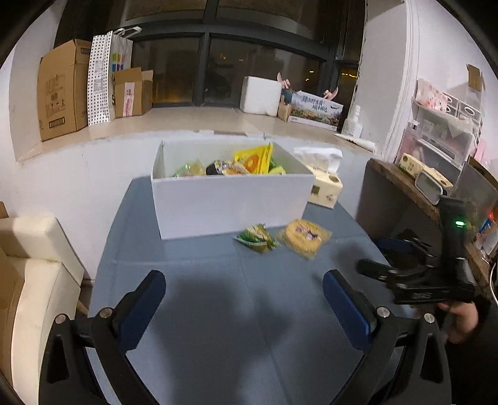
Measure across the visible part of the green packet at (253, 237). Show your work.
True size ≈ 5.2 cm
Endpoints: (246, 228), (265, 251)
Apparent size = √((265 − 246)² + (251 − 228)²) = 30 px
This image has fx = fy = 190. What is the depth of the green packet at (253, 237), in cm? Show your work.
Distance from the camera = focal length × true size ÷ apparent size = 190 × 5.2 ÷ 30 = 32.9 cm
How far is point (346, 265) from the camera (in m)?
0.33
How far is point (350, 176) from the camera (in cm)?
67.8
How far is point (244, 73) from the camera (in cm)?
81.8
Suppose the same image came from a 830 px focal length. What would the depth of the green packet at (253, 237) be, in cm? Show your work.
Distance from the camera = focal length × true size ÷ apparent size = 830 × 5.2 ÷ 30 = 143.9 cm
